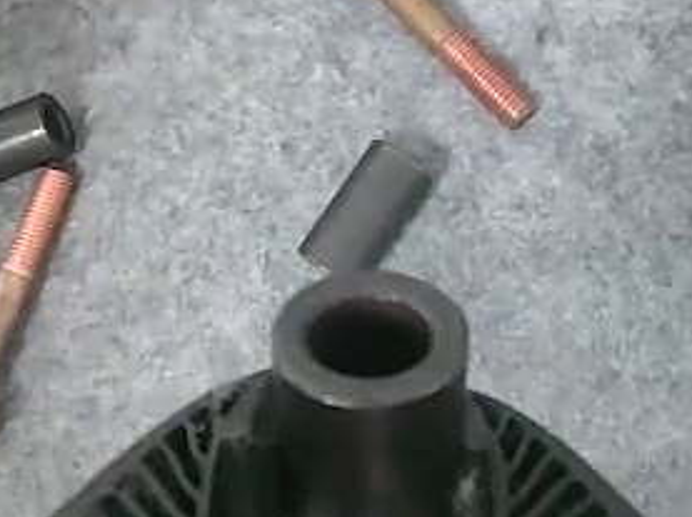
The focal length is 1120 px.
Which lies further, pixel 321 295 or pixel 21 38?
pixel 21 38

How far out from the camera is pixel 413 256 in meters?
0.28

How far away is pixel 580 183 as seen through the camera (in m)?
0.27

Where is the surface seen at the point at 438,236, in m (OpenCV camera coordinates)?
(0.023, -0.006, 0.280)

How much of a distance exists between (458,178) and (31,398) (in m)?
0.12

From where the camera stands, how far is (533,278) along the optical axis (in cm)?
27.2

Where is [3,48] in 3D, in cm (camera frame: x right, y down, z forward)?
(-9.5, -5.9, 32.3)

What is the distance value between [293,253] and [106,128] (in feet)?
0.21

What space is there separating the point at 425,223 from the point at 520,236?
2.4cm

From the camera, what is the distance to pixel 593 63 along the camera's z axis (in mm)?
277

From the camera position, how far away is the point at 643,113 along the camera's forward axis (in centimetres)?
27.2

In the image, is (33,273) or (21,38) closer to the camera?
(33,273)

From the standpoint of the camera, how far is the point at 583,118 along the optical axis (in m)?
0.28

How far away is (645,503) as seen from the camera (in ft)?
0.84

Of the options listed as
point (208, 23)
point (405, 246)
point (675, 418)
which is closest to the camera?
point (675, 418)

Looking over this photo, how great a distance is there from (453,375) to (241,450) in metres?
0.02

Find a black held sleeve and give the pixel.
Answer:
(370, 383)

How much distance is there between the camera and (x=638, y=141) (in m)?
0.27
